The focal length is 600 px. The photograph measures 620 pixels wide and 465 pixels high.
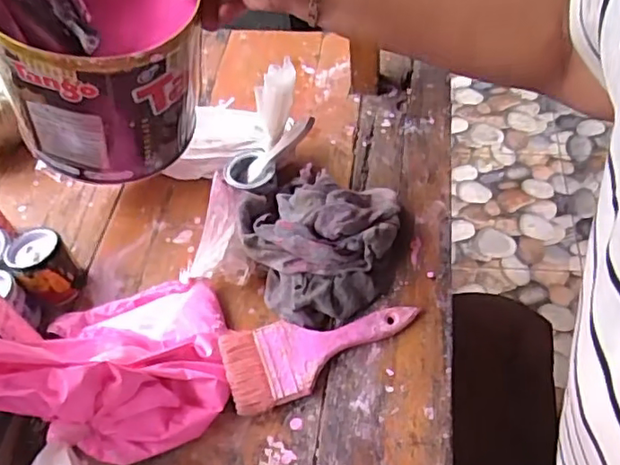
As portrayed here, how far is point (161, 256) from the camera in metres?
0.65

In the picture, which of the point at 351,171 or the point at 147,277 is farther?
the point at 351,171

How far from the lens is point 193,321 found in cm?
56.8

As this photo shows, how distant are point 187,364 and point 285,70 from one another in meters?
0.29

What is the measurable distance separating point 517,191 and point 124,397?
1.22 meters

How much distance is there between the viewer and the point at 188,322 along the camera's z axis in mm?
567

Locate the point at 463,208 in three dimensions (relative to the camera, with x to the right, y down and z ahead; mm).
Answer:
(387, -60, 1482)

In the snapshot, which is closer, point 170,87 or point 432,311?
point 170,87

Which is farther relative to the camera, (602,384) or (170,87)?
(170,87)

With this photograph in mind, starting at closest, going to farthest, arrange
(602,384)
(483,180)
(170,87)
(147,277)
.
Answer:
(602,384) < (170,87) < (147,277) < (483,180)

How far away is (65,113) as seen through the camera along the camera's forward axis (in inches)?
17.06

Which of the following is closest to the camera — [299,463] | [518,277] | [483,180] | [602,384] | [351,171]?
[602,384]

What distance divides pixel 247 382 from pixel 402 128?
373 millimetres

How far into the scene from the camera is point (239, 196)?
628 mm

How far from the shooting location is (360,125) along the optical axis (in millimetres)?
743

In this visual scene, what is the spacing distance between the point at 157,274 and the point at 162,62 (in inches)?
11.23

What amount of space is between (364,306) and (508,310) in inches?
16.67

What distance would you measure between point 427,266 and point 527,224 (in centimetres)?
91.5

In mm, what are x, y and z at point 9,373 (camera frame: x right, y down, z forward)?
(-228, 108, 470)

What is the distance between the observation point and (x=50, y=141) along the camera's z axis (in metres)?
0.47

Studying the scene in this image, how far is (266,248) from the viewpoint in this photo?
0.59m

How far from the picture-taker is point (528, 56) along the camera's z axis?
396 millimetres

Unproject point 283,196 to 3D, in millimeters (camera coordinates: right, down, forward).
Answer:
(-27, -38, 625)
